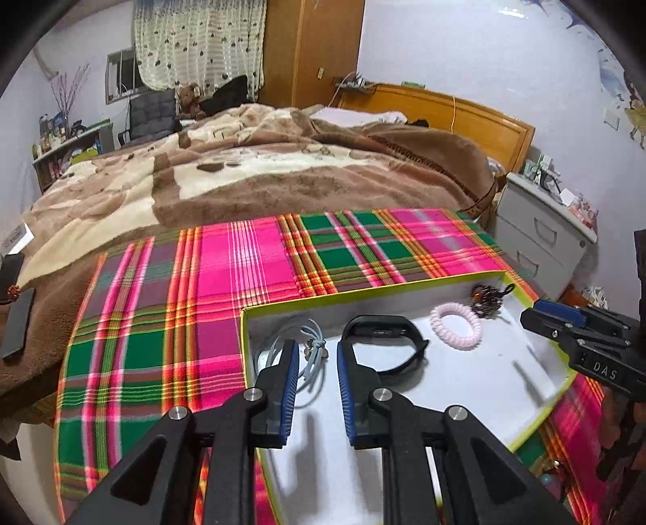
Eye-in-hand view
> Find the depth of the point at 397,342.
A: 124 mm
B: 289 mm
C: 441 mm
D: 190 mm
D
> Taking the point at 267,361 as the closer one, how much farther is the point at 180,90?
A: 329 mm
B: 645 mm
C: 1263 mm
C
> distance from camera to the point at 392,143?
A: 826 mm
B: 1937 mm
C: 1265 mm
A
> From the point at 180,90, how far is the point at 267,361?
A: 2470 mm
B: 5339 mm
A
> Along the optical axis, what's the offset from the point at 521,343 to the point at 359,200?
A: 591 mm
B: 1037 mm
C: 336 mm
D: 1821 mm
C
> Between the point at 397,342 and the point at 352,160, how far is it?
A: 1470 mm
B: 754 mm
B
